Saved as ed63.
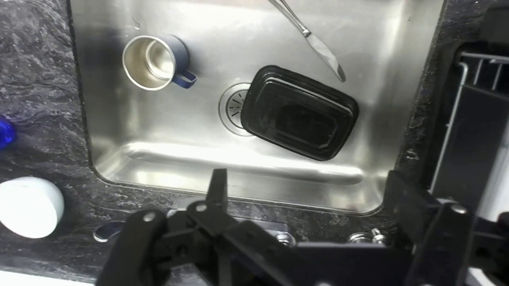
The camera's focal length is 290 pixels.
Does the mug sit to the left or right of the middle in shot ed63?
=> Left.
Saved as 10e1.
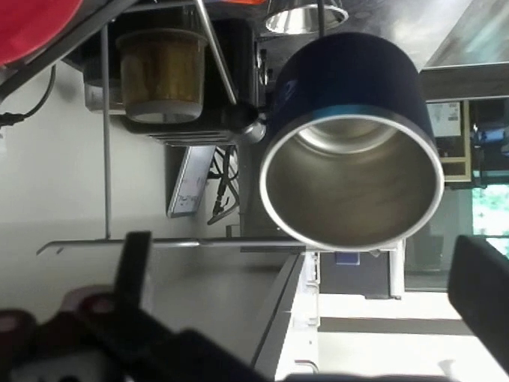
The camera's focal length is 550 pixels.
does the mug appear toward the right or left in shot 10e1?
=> Right.
